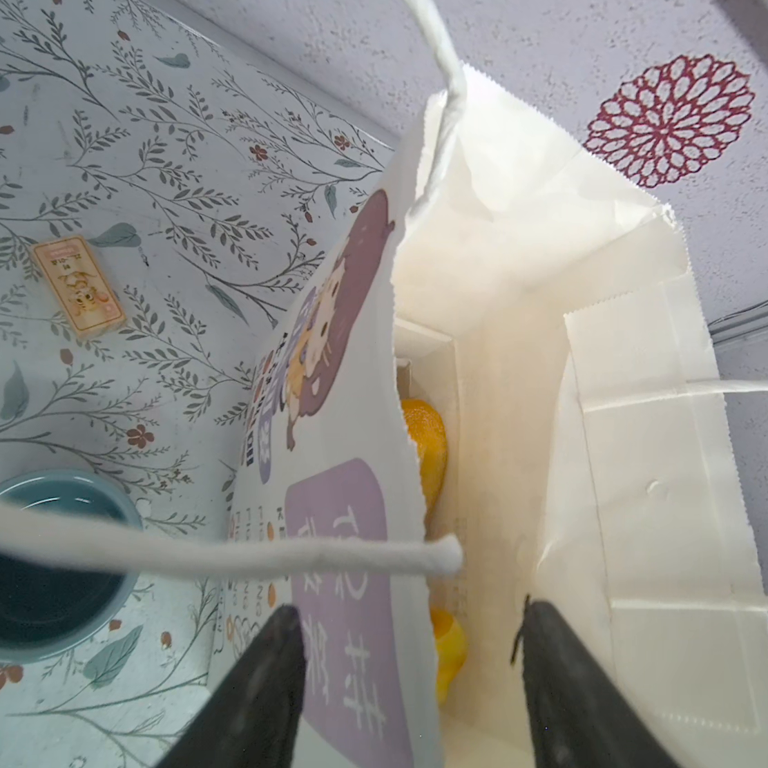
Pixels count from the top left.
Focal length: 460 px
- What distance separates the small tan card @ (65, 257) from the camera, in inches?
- 11.5 inches.
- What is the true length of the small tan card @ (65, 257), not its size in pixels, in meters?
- 0.062 meters.
